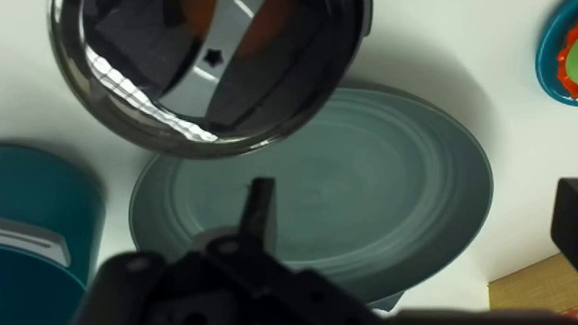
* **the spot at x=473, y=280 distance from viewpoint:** 20.5 inches.
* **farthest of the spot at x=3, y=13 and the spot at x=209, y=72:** The spot at x=3, y=13.
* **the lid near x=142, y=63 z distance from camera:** 8.0 inches.
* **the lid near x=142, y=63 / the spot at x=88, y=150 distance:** 6.9 inches.
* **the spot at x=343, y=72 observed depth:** 8.4 inches.
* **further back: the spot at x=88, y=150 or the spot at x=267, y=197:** The spot at x=88, y=150.
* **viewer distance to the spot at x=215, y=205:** 15.7 inches.
